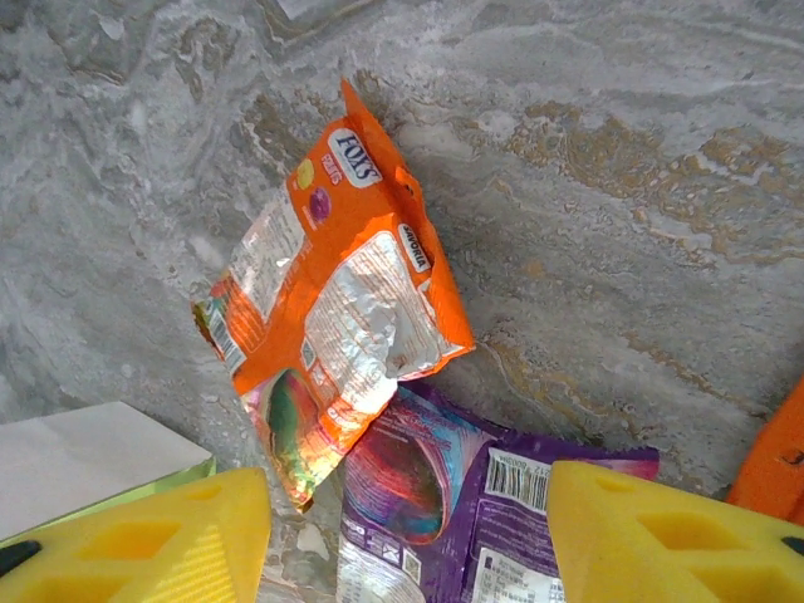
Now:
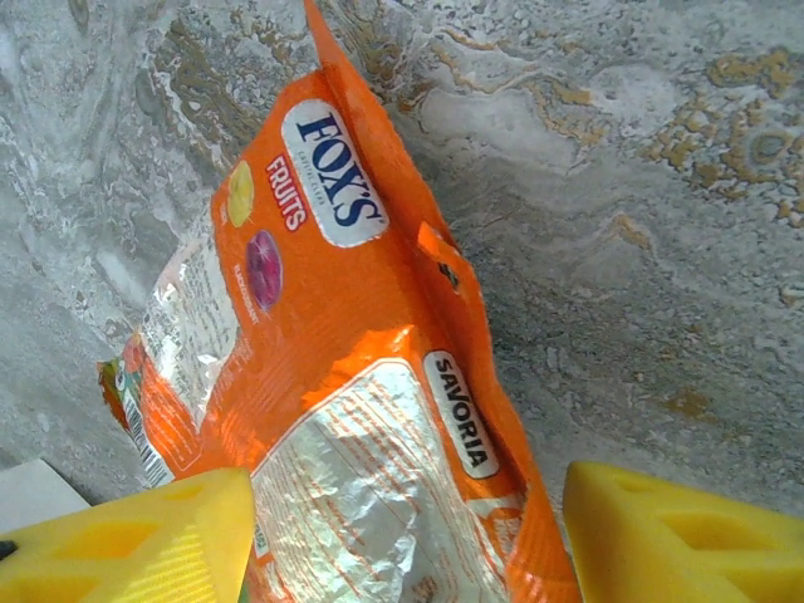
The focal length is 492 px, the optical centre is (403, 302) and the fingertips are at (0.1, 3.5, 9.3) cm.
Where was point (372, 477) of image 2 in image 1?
[374, 293]
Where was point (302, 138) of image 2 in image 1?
[339, 145]
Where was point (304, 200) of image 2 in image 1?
[341, 170]
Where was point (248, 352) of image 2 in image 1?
[309, 246]
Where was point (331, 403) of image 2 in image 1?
[355, 256]
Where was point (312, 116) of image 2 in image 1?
[343, 135]
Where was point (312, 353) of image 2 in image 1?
[345, 235]
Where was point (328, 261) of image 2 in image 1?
[353, 194]
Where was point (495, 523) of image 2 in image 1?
[429, 292]
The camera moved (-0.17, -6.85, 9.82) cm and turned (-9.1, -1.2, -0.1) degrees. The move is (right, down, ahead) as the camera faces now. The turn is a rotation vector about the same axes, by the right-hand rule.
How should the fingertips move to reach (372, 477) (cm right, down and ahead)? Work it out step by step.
Match in image 1: (374, 293)
Lens distortion: small
With the camera's turn undone = (374, 293) rotated by (9.1, 1.2, 0.1) degrees = (384, 214)
Parallax in y = 214 - 477 = -263 px
Pixels from centre = 214 - 302 = -88 px
Depth = (focal length * move down - pixels from centre * move ahead) / parallax = (492 * (-6.85) - (-88) * 9.82) / (-263) = (-3370.2 - (-864.16)) / (-263) = -2506.04 / (-263) = 9.5 cm
Right of the camera = (x - centre x) * depth / focal length = (372 - 403) * 9.5 / 492 = -0.6 cm
Down from the camera = (y - centre y) * depth / focal length = (477 - 302) * 9.5 / 492 = 3.4 cm
Offset = (right, down, depth) - fingertips = (-0.6, 3.4, 9.5) - (0.1, 3.5, 9.3) = (-0.7, -0.1, 0.2) cm
Would closing now pinch that exact spot? yes
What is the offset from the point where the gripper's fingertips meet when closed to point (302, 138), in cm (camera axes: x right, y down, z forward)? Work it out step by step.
Match in image 1: (339, 145)
Lens distortion: small
With the camera's turn undone = (339, 145) rotated by (9.1, 1.2, 0.1) degrees = (346, 54)
Parallax in y = 54 - 138 = -84 px
Pixels from centre = 54 - 302 = -248 px
Depth = (focal length * move down - pixels from centre * move ahead) / parallax = (492 * (-6.85) - (-248) * 9.82) / (-84) = (-3370.2 - (-2435.36)) / (-84) = -934.84 / (-84) = 11.1 cm
Right of the camera = (x - centre x) * depth / focal length = (302 - 403) * 11.1 / 492 = -2.3 cm
Down from the camera = (y - centre y) * depth / focal length = (138 - 302) * 11.1 / 492 = -3.7 cm
Offset = (right, down, depth) - fingertips = (-2.3, -3.7, 11.1) - (0.1, 3.5, 9.3) = (-2.4, -7.2, 1.8) cm
Would closing now pinch that exact spot? no
